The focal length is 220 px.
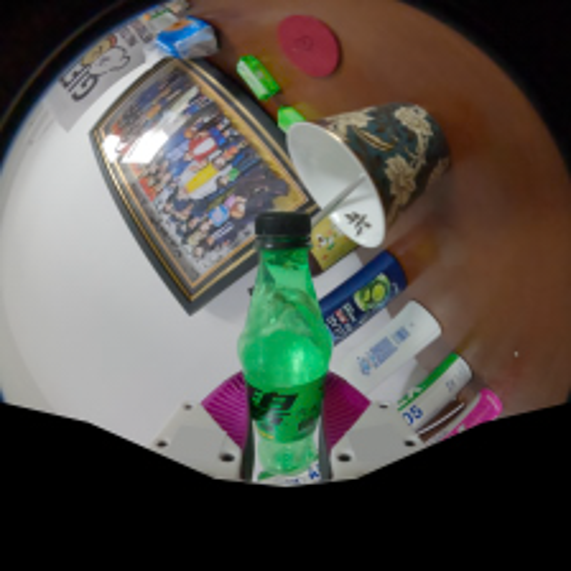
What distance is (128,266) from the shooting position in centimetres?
43.8

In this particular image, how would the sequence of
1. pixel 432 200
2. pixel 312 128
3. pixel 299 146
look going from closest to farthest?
pixel 312 128 < pixel 299 146 < pixel 432 200

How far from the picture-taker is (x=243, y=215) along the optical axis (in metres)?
0.377

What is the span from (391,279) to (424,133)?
0.795ft

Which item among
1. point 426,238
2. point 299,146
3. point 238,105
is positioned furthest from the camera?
point 238,105

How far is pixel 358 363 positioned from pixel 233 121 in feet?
1.544

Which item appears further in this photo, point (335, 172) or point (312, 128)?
point (335, 172)

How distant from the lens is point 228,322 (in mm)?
488

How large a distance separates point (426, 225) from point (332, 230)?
0.133 m

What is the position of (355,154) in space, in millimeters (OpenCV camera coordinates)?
(32, -60, 86)

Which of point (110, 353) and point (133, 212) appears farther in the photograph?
point (110, 353)

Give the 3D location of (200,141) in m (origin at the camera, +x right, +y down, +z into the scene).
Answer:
(-0.162, -0.270, 0.333)

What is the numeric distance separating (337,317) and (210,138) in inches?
15.11

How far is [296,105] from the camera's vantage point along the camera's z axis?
0.231m

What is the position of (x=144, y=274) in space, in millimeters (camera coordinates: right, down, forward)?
(-332, -25, 446)

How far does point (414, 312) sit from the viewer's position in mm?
315

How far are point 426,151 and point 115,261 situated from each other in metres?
0.609

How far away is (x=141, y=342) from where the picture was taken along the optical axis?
1.570 feet

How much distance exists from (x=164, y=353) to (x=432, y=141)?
0.624 metres

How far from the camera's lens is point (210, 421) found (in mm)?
83

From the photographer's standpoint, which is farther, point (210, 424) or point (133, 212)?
point (133, 212)

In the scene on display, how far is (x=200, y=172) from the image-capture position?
35.3 cm

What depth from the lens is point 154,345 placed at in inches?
19.03
